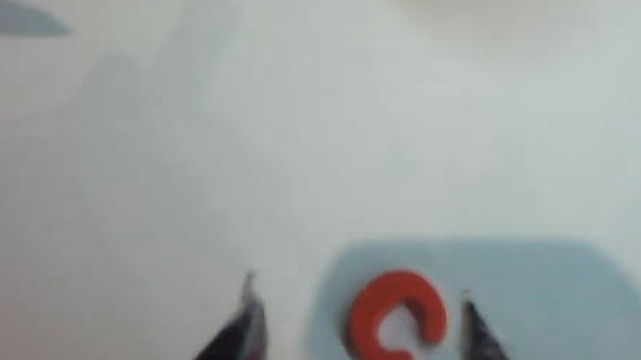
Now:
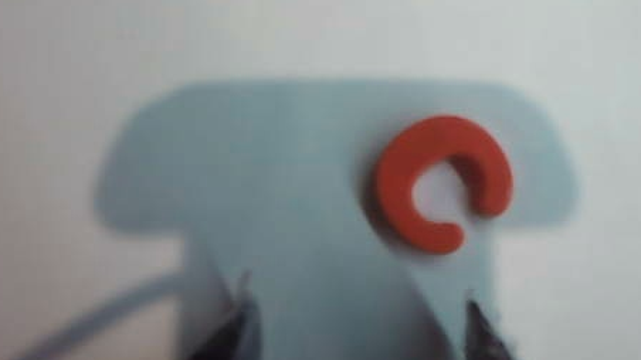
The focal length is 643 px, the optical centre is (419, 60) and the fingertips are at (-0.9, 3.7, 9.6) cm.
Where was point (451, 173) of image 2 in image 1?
[407, 313]
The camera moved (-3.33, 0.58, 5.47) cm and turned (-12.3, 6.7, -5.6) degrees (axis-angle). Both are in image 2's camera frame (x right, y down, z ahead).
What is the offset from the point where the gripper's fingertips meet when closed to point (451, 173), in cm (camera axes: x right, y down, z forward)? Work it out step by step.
Match in image 1: (407, 313)
Lens distortion: small
Without the rotation = (407, 313) rotated by (12.3, -6.7, 5.6) degrees = (317, 160)
Disparity in x = 317 - 451 = -134 px
Pixels from centre = 317 - 419 = -102 px
Depth = (focal length * move right - pixels from centre * move ahead) / disparity = (643 * (-3.33) - (-102) * 5.47) / (-134) = (-2141.19 - (-557.94)) / (-134) = -1583.25 / (-134) = 11.8 cm
Right of the camera = (x - centre x) * depth / focal length = (451 - 419) * 11.8 / 643 = 0.6 cm
Down from the camera = (y - centre y) * depth / focal length = (173 - 60) * 11.8 / 643 = 2.1 cm
Offset = (right, down, depth) - fingertips = (0.6, 2.1, 11.8) - (-0.9, 3.7, 9.6) = (1.5, -1.6, 2.2) cm
Between the fingers? no
